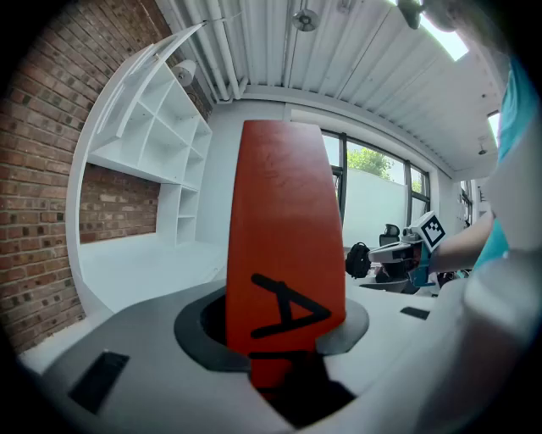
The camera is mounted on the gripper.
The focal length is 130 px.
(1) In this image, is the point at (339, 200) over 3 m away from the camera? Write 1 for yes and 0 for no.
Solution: 0
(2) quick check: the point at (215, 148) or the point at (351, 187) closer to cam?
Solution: the point at (215, 148)
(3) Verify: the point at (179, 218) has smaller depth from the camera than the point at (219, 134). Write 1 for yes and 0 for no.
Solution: 1
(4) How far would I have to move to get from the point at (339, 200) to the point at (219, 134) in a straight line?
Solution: 2.0 m
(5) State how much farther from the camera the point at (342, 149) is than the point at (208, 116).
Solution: 0.3 m
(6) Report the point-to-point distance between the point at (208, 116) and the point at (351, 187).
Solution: 2.4 m
